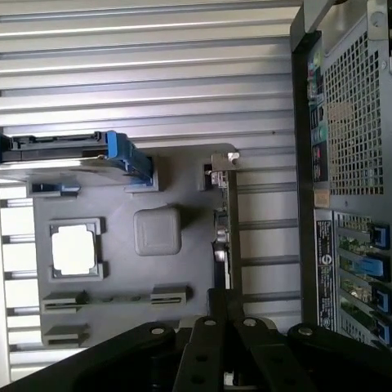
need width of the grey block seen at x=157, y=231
About 2.9 cm, judging by the image.
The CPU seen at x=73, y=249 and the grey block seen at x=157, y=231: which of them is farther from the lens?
The CPU is further.
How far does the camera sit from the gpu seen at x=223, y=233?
Depth: 26.9 cm.
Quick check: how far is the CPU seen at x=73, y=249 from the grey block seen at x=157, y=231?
My estimate is 16.3 cm.
